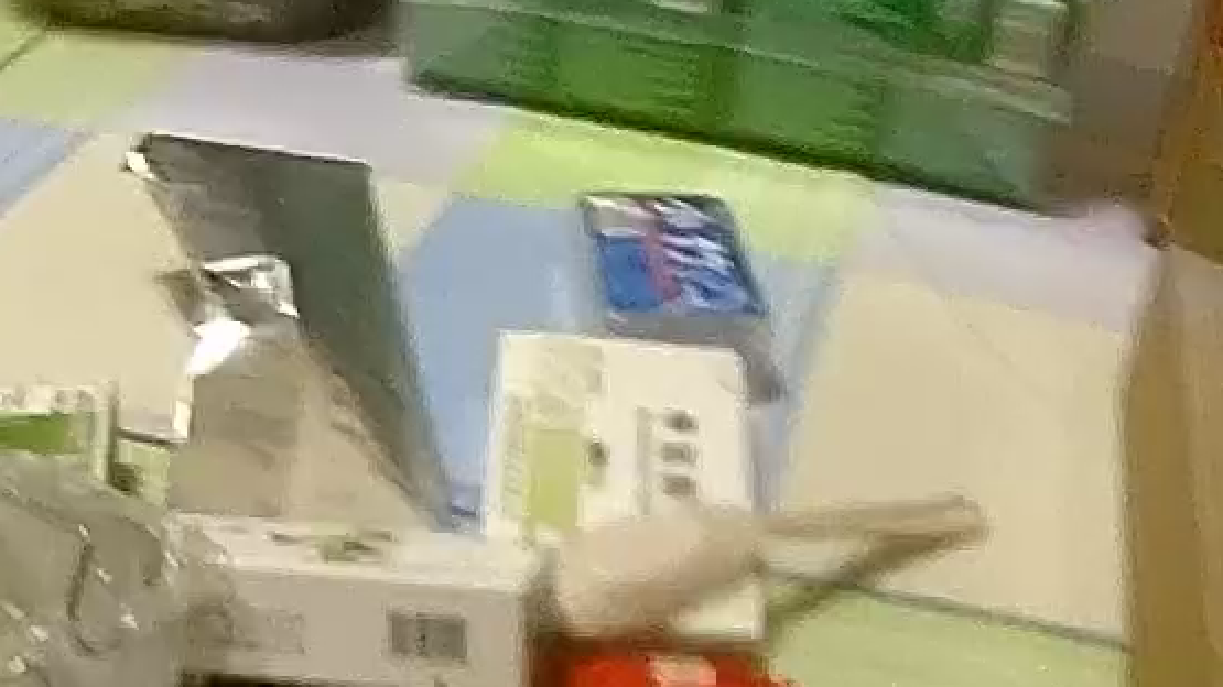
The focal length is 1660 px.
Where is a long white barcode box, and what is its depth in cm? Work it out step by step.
Location: (355, 611)
Edges: (208, 596), (529, 623)
Size in the image = √((529 − 208)² + (623 − 596)²) = 322 px
Real size ≈ 7.2 cm
Distance = focal length × real size / size in the image = 1660 × 7.2 / 322 = 37.1 cm
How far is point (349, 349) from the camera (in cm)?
44.1
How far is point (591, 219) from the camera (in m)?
0.54
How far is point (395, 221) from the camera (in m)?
0.58
